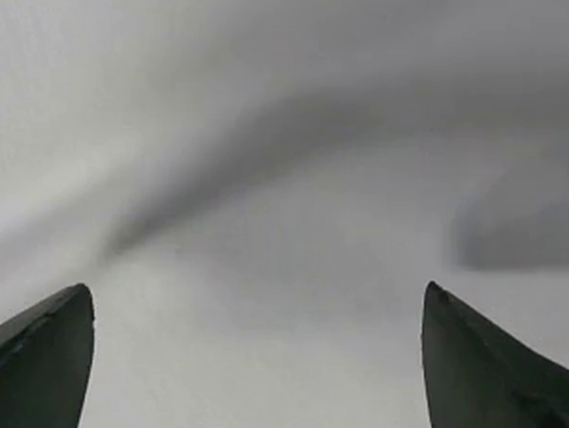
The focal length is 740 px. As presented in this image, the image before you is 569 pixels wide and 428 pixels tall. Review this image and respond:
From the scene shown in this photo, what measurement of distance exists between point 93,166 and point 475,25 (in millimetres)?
85

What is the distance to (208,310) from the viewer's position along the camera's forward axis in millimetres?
179

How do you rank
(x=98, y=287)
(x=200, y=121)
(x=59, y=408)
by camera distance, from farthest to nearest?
(x=98, y=287)
(x=200, y=121)
(x=59, y=408)

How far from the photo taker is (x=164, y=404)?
0.652ft

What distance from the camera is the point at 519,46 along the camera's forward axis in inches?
5.31

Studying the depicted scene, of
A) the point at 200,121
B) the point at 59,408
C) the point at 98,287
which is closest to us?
the point at 59,408

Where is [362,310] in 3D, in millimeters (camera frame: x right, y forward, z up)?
(18, 172, -22)

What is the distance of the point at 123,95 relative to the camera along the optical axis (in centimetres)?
15.1

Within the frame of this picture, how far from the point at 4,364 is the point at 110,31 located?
7.1 centimetres

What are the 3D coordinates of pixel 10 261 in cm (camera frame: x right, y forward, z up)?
(-6.7, 18.0, -1.1)

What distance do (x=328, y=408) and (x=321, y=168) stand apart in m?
0.070

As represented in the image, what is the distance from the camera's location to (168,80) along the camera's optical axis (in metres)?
0.148

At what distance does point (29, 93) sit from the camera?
154 millimetres

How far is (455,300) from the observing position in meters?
0.135

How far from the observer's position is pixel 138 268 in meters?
0.175

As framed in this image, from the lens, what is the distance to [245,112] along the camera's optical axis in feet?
0.490

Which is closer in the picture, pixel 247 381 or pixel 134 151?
pixel 134 151

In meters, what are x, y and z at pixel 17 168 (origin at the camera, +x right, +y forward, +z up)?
(-0.060, 0.165, 0.010)

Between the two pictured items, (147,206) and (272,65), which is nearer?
(272,65)

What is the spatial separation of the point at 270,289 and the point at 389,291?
0.027m

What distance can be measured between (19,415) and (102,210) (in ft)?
0.219

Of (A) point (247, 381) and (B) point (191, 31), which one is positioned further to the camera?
(A) point (247, 381)

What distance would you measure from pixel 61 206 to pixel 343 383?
0.081 m
